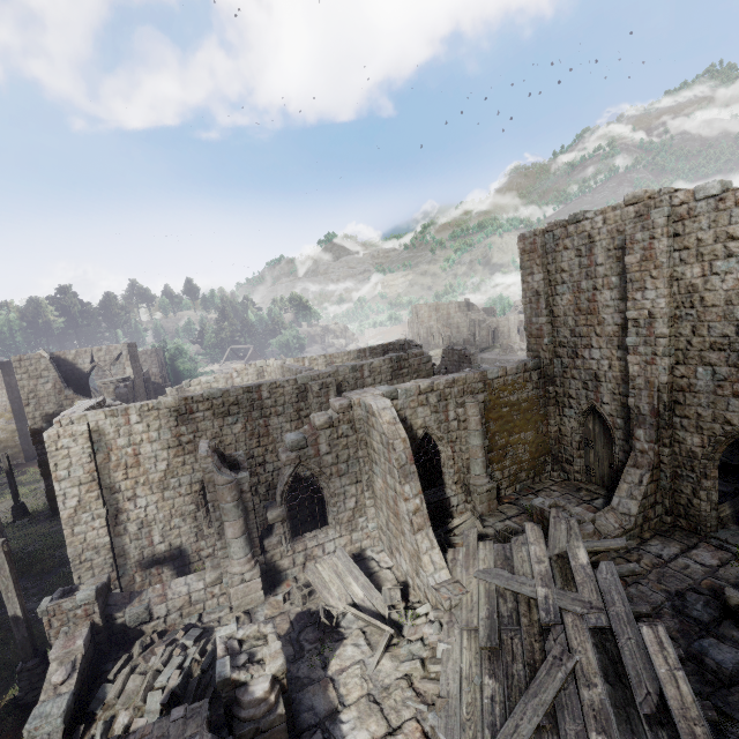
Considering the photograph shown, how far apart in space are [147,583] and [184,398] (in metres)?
7.52

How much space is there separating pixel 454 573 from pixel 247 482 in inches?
281

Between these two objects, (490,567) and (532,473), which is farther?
(532,473)

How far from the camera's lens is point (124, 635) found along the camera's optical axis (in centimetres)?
1146

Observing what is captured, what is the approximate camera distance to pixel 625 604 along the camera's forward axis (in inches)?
340

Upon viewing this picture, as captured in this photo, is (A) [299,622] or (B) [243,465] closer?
(A) [299,622]

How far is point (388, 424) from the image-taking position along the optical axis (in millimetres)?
12297

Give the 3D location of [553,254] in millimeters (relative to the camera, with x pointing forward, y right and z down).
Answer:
(16516, 8232, -5135)

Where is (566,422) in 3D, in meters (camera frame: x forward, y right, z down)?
(17.55, 9.35, 2.49)

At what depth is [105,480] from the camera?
1405cm

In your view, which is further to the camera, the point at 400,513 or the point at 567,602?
the point at 400,513

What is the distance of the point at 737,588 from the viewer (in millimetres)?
10477

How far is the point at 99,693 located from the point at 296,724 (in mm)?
5493

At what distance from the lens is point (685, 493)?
13.3 metres

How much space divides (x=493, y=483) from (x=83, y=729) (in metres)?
14.6

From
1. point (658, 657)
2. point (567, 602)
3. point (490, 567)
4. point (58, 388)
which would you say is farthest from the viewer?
point (58, 388)

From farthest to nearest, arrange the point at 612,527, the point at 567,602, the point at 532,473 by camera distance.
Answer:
the point at 532,473 > the point at 612,527 > the point at 567,602

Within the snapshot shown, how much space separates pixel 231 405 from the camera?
15844mm

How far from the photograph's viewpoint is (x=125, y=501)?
47.1ft

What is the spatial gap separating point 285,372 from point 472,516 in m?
12.8

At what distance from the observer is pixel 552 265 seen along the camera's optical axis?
1667 centimetres

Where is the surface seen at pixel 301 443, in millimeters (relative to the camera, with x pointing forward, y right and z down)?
(13164, -2407, 2653)

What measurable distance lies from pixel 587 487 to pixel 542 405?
4125 millimetres
